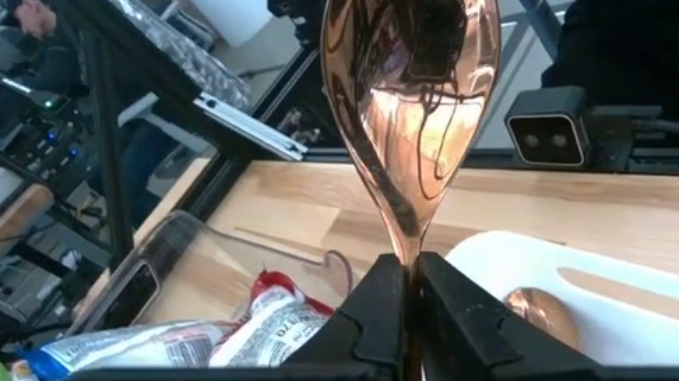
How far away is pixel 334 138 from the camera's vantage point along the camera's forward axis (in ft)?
2.300

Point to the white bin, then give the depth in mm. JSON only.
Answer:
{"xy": [648, 310], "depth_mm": 166}

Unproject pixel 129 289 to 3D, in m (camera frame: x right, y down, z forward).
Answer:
(-0.175, 0.083, 0.390)

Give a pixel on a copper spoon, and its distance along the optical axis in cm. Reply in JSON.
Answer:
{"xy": [408, 73], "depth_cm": 10.5}

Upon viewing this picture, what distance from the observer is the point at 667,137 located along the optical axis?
24.8 cm

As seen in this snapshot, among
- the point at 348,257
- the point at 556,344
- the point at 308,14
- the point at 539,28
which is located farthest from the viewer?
the point at 539,28

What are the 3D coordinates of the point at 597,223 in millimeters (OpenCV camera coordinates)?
(155, 20, 261)

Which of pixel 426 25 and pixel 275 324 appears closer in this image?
pixel 426 25

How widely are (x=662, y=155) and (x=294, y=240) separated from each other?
1.023ft

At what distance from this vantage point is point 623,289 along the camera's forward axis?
17.0cm

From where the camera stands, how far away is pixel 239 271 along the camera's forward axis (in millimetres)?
469

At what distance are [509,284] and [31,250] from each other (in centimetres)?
353.7

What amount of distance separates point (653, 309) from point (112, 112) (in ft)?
1.749

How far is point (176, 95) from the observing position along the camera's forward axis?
1.835 ft

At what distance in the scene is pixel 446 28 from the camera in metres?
0.104

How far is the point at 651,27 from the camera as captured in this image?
54.8 centimetres

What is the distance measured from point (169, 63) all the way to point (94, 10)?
0.293 ft

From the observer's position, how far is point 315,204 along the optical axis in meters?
0.464

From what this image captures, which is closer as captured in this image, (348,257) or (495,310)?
(495,310)
